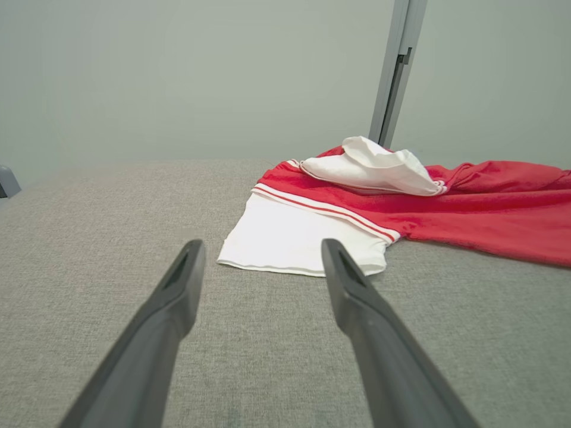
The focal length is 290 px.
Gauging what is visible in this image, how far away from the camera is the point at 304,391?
0.555ft

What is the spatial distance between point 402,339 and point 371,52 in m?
0.70

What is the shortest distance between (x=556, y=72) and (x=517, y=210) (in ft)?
2.09

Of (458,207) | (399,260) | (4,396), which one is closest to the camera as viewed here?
(4,396)

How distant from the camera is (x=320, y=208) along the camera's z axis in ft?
0.99

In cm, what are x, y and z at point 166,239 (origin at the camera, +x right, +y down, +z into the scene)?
(-10.9, 2.4, 26.7)

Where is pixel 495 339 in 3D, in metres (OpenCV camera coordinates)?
(0.137, 0.082, 0.197)

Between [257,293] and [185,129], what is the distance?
584 mm

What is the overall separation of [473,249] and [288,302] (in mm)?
172

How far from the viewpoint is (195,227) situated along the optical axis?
283 millimetres

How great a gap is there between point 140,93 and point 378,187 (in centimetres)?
59.0

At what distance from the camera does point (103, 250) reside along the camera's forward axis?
256mm

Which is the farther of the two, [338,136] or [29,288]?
[338,136]

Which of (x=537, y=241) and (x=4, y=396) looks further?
(x=537, y=241)

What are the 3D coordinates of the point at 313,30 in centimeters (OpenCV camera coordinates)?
(5.9, -38.0, 60.4)

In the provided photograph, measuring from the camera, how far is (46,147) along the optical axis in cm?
68.4

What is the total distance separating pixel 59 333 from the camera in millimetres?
190

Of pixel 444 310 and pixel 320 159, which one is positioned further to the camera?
pixel 320 159

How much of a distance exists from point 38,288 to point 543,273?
0.41m

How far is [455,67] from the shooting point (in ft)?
2.21

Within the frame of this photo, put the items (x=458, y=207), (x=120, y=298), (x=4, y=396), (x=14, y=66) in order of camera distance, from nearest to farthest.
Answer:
(x=4, y=396) → (x=120, y=298) → (x=458, y=207) → (x=14, y=66)

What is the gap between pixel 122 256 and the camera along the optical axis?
0.25 meters

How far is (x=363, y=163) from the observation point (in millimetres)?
304
